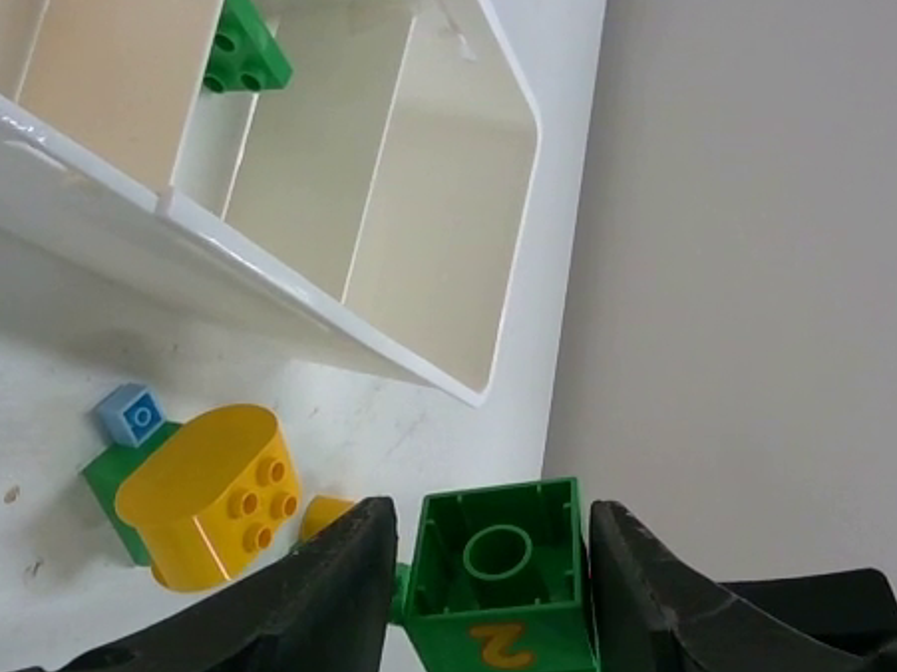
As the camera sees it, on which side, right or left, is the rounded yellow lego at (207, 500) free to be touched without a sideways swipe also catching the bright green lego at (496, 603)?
Left.

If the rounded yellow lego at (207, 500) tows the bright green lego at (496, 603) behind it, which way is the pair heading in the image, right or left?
Left.

